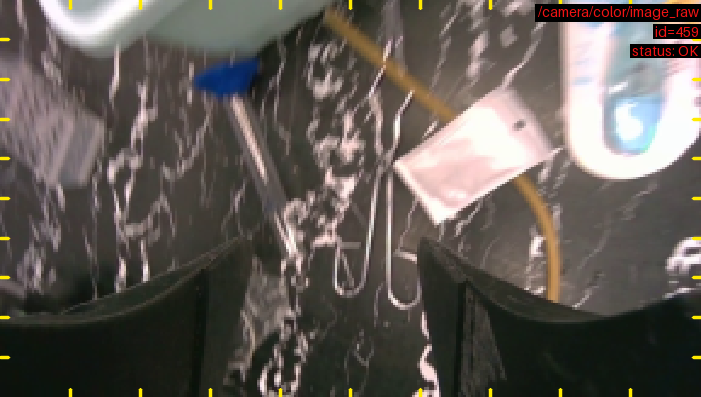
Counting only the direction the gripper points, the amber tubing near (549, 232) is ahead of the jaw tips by 2.5in.
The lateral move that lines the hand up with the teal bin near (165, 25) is 3.5in to the left.
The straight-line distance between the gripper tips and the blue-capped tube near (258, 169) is 7.7in.
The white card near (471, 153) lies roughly 6.1in from the fingertips.
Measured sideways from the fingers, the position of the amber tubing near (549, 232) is 6.0in to the right.
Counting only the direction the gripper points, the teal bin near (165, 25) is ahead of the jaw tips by 4.5in.
